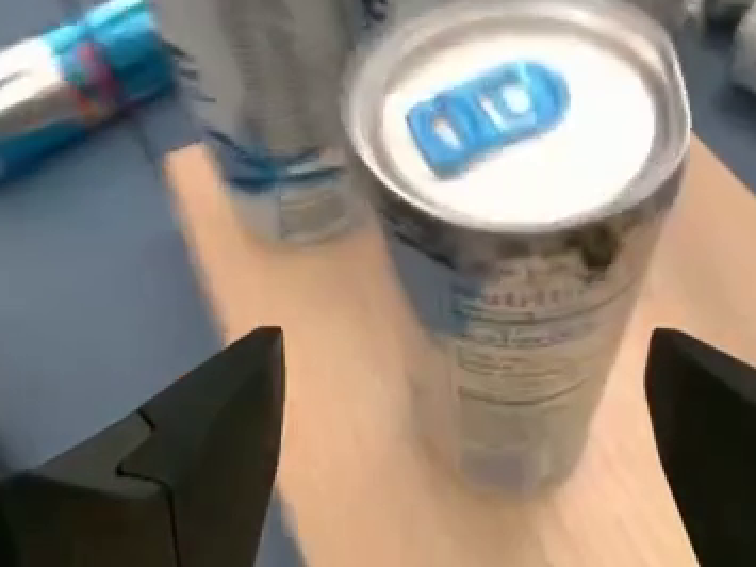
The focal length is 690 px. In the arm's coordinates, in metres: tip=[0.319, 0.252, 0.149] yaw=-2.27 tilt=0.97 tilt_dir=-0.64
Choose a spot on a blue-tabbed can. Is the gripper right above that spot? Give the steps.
Blue-tabbed can: pixel (518, 229)
Spot straight below the gripper: (475, 356)
Offset right in the image ≈ 0.006 m
Offset up in the image ≈ 0.005 m
Image right, in the arm's axes = (cos(yaw), sin(yaw)) = (cos(-2.27), sin(-2.27)) = (-0.644, -0.765)
Image up, in the arm's axes = (-sin(yaw), cos(yaw)) = (0.765, -0.644)
Move = offset right * image right + offset up * image up = 0.006 * (-0.644, -0.765) + 0.005 * (0.765, -0.644) = (0.000, -0.008) m
Goal = tip + move = (0.319, 0.252) + (0.000, -0.008) = (0.319, 0.244) m
Length of the move = sqrt(0.000^2 + (-0.008)^2) = 0.008 m
Lined up (within 0.02 m)? 0.008 < 0.02, so yes
